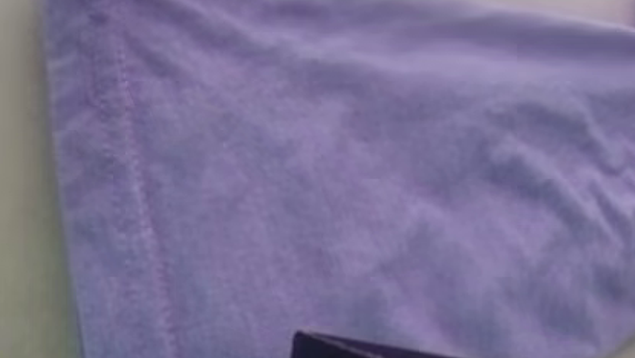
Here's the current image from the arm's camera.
1. Find the depth of the spot at pixel <161, 133>. Give it in cm. Round it.
14
2. From the spot at pixel <45, 173>, how far is the spot at pixel <381, 117> (cm)? Round it.
12
3. What's the camera's distance to the spot at pixel <45, 173> (cm)? Round it.
14
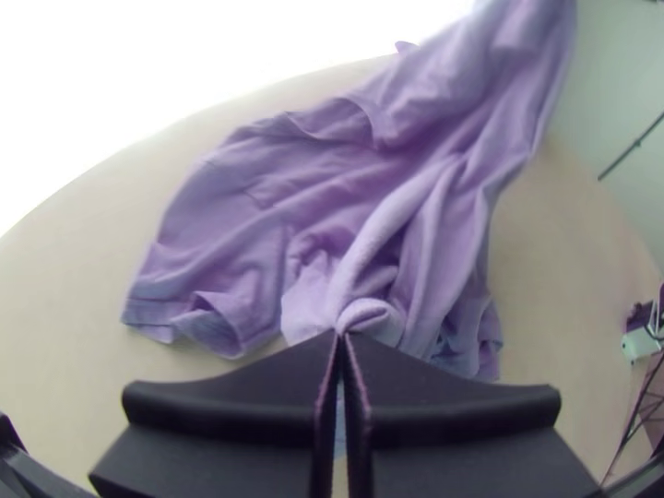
4. Find the depth of the spot at pixel <140, 434>. Give it in cm. Round it.
4
5. From the spot at pixel <516, 242>, how far is the spot at pixel <140, 434> (cm)? Round it.
42
6. What's the camera's distance to the spot at pixel <345, 194> (cm)? Round it.
32
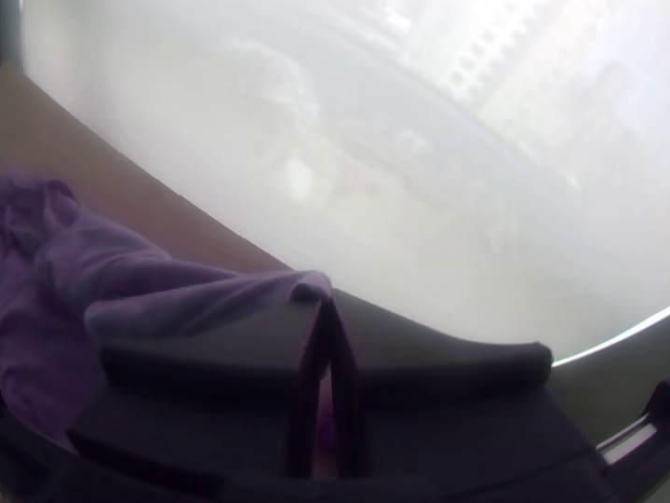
7. Find the depth of the spot at pixel <519, 225>. Give it in cm. Round it.
49
8. From the spot at pixel <519, 225>, how far is the spot at pixel <285, 212> (cm)? Round it.
40
9. What's the camera's distance to the spot at pixel <589, 185> (cm)? Round it.
39
